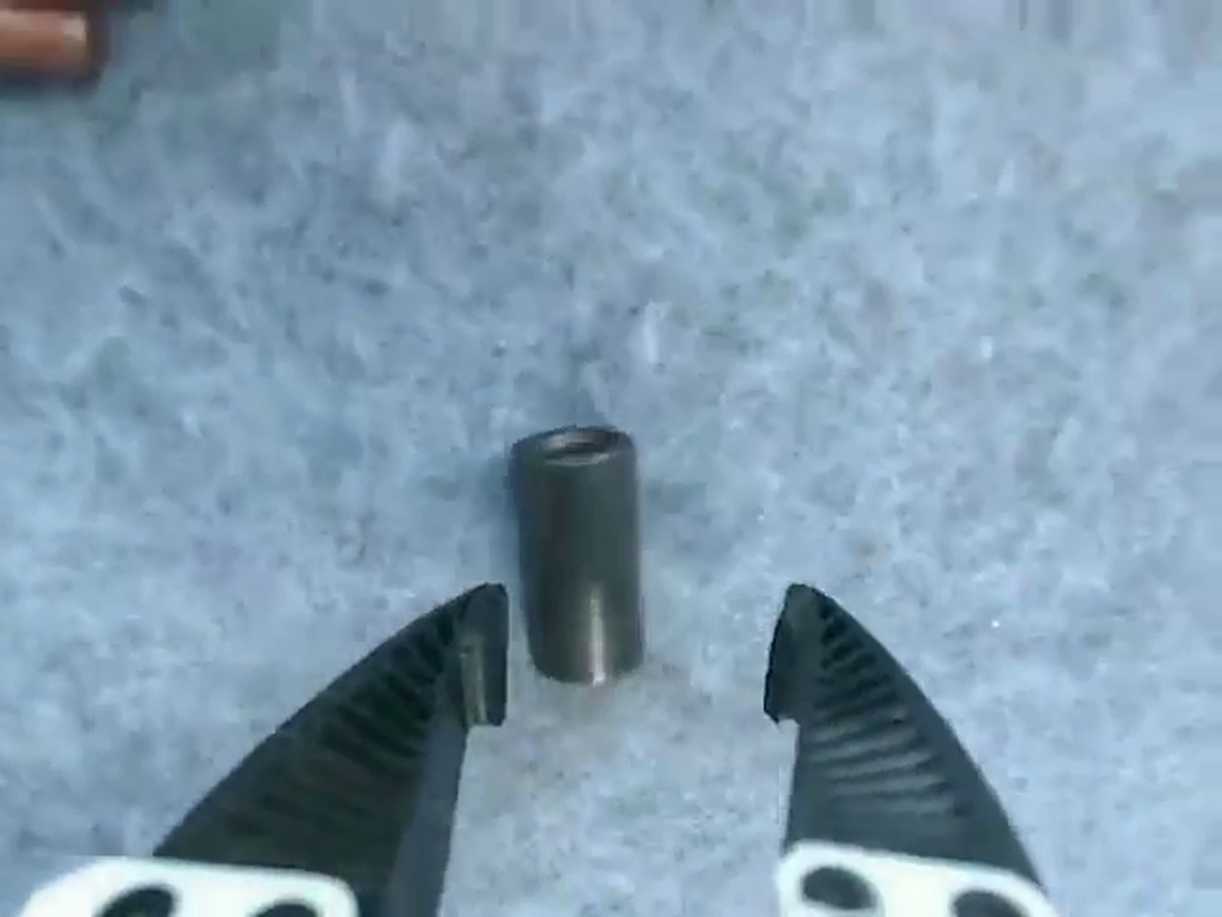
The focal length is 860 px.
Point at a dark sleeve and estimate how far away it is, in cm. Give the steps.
Position in the image: (577, 554)
Edge pixels: (572, 426), (579, 682)
Span in the image = sqrt((579 - 572)^2 + (682 - 426)^2) = 256 px
Actual span: about 3.8 cm
Distance = focal length * actual span / span in the image = 860 * 3.8 / 256 = 12.8 cm
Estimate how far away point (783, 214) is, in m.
0.125
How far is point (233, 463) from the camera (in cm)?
13.4
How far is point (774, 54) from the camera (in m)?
0.119
